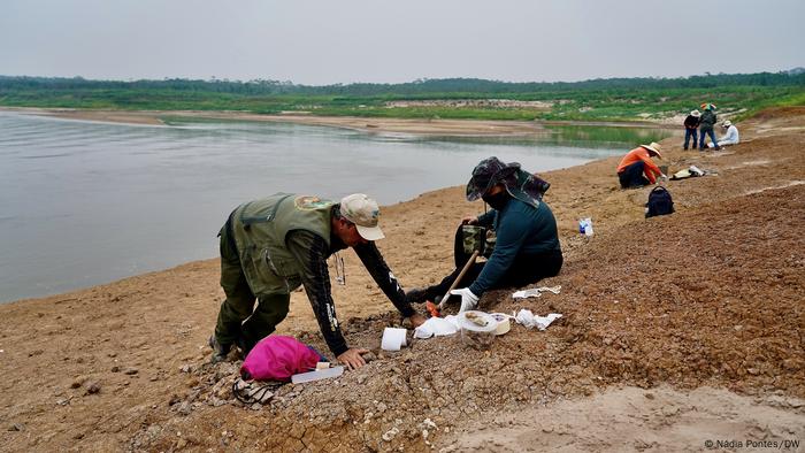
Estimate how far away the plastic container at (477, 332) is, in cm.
340.6
